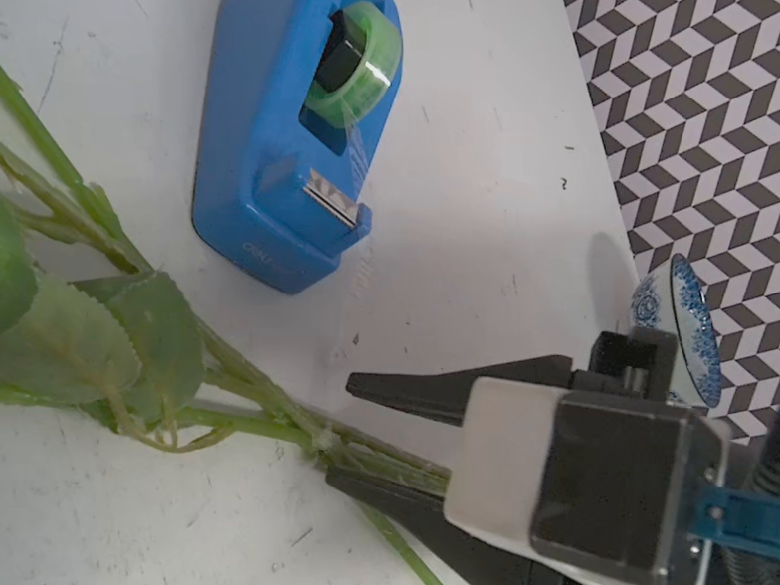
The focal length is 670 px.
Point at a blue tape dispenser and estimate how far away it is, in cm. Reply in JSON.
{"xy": [308, 44], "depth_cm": 22.5}
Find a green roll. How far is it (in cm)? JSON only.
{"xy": [368, 40], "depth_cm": 22.9}
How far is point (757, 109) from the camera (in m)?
0.589
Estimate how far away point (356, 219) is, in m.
0.228
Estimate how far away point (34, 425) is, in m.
0.175
